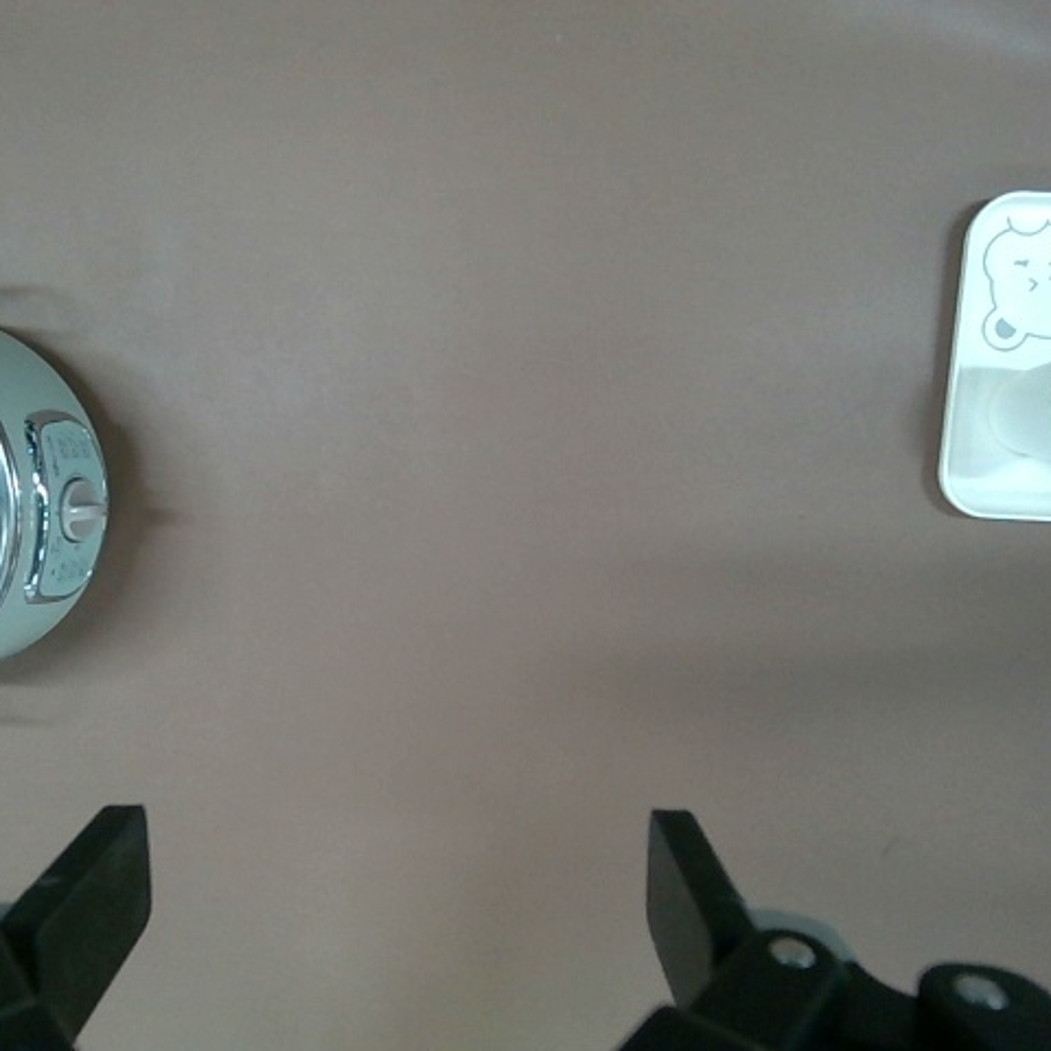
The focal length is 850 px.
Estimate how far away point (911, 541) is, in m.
0.60
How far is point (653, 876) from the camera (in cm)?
15.2
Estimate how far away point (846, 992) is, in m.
0.10
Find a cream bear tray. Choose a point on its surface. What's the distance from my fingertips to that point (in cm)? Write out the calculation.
Where the fingertips would meet: pixel (398, 856), depth ≈ 16.4 cm
Cream bear tray: pixel (1045, 399), depth ≈ 51.7 cm
Forward = object depth - fingertip depth = 51.7 - 16.4 = 35.3 cm
Right of the fingertips ≈ 37.6 cm
Down from the fingertips ≈ -14.6 cm
Total distance = √(forward² + right² + down²) = √(35.3² + 37.6² + (-14.6)²) = 53.6 cm
